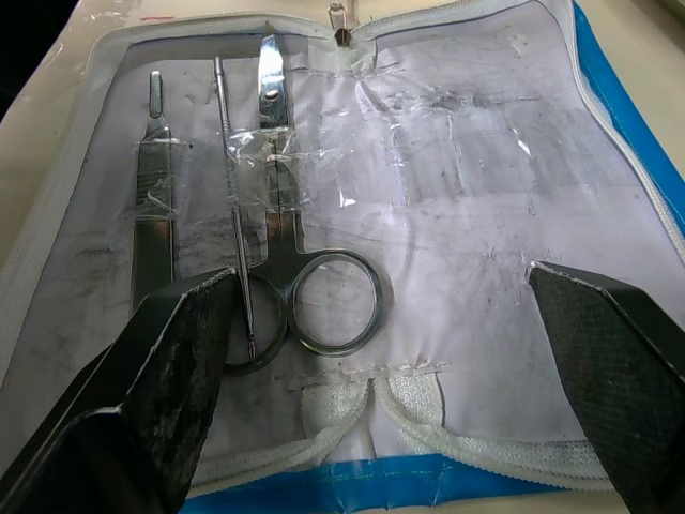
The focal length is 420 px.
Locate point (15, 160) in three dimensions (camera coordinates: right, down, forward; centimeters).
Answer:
(-10.1, -2.9, 12.7)

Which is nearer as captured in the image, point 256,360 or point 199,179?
point 256,360

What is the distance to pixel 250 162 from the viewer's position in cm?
12.1

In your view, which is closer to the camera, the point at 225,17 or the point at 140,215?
the point at 140,215

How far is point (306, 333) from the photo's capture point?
0.319 ft

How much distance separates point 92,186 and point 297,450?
92 mm

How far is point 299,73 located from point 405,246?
75 mm

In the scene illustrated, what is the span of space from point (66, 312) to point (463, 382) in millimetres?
93

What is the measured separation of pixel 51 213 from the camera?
11.1cm

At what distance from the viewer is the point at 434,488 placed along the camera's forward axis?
0.079 m

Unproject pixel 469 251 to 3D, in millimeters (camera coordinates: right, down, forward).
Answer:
(32, -1, 106)

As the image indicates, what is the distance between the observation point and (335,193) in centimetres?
11.6

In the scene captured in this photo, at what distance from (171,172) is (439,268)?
8.0cm

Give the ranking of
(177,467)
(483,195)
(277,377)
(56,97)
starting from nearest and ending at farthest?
(177,467)
(277,377)
(483,195)
(56,97)

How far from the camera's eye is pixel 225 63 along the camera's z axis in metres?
0.144

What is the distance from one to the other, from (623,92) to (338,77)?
0.296ft

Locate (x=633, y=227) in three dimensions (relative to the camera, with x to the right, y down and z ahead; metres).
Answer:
(0.075, -0.007, 0.105)

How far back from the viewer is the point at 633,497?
0.064m

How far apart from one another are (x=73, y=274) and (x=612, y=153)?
5.86 inches

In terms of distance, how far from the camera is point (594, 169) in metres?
0.114

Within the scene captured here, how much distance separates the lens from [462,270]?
103 millimetres

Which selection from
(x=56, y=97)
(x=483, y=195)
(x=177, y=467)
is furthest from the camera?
(x=56, y=97)

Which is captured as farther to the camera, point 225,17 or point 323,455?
point 225,17
